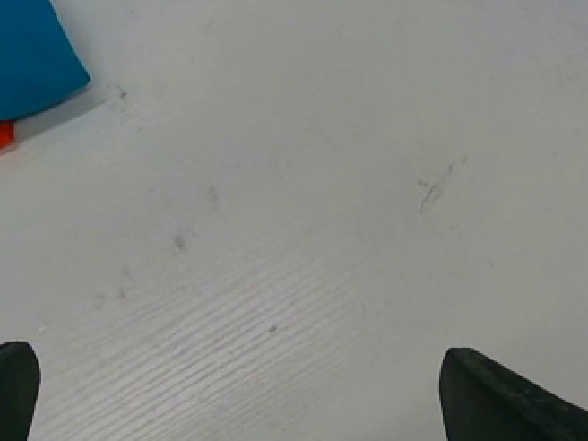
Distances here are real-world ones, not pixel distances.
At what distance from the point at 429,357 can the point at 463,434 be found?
20.5 cm

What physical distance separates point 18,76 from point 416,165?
198 millimetres

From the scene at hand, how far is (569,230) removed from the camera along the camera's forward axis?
0.356 meters

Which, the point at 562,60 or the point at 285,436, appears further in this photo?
the point at 562,60

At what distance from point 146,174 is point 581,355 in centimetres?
23.2

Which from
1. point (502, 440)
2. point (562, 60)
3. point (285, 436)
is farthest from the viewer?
point (562, 60)

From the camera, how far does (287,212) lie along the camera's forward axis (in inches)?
13.86

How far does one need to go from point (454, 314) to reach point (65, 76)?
22.1 cm

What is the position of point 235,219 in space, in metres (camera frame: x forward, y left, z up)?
(0.350, 0.029, 0.000)

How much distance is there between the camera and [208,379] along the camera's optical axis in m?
0.327

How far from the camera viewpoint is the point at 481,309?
34.3cm

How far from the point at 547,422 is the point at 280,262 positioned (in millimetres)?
250

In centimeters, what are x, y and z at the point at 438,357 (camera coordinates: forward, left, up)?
(33.5, -6.9, -6.6)

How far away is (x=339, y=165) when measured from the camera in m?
0.360

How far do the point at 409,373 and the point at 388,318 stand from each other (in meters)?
0.028

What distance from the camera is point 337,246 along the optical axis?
348 mm

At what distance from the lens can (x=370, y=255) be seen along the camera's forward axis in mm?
348

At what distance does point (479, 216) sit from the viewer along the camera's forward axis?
1.169ft

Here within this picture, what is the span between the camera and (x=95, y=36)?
1.230 feet

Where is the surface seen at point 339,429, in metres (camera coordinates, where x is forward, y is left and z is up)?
(0.323, -0.021, -0.098)

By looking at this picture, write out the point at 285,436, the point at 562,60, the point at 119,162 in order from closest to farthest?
the point at 285,436, the point at 119,162, the point at 562,60

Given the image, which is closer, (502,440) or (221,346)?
(502,440)

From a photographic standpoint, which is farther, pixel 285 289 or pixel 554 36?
pixel 554 36
